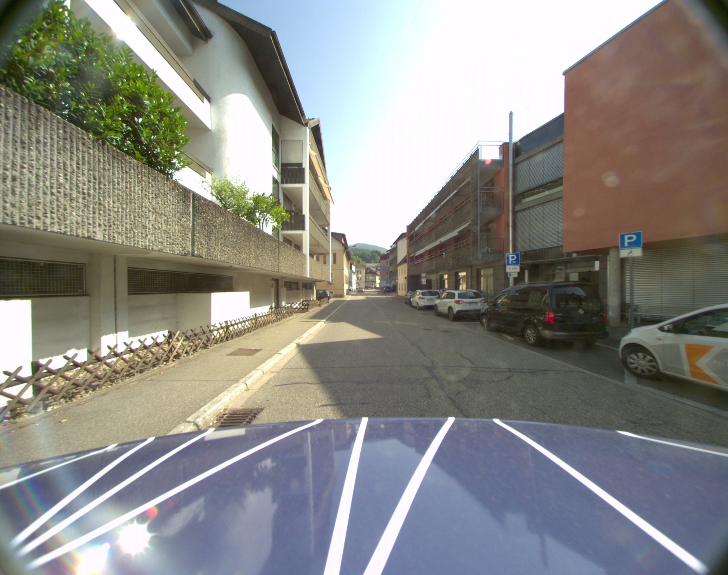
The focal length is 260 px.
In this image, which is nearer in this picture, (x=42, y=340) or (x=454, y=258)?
(x=42, y=340)

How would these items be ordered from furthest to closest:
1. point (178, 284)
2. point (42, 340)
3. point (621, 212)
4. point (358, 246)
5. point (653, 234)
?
point (358, 246) > point (621, 212) > point (653, 234) > point (178, 284) > point (42, 340)

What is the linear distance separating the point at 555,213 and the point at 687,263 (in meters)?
5.50

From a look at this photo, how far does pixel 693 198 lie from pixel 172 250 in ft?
44.4

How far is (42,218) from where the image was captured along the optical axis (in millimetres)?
2779

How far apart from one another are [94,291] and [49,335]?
92 centimetres

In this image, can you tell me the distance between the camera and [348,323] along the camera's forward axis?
12.6m

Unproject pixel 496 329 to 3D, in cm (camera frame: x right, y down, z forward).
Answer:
(475, 141, 927)

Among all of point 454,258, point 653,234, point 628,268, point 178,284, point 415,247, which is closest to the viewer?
point 178,284

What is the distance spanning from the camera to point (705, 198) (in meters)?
7.28

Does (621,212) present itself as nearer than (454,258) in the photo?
Yes

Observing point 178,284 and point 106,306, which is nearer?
point 106,306

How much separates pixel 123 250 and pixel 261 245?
4959 mm

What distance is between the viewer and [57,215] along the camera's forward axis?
2924 millimetres

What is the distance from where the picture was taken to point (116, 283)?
514 cm

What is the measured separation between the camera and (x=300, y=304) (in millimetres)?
20035

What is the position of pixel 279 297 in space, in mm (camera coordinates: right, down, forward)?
(-5042, 420, 15005)

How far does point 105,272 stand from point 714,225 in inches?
591

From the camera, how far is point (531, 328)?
7582 mm

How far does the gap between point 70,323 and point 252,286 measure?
6823 millimetres

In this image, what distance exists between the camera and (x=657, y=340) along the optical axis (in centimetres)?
432

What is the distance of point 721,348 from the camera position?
3.59 m

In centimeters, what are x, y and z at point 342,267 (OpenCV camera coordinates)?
(-353, -364, 3998)
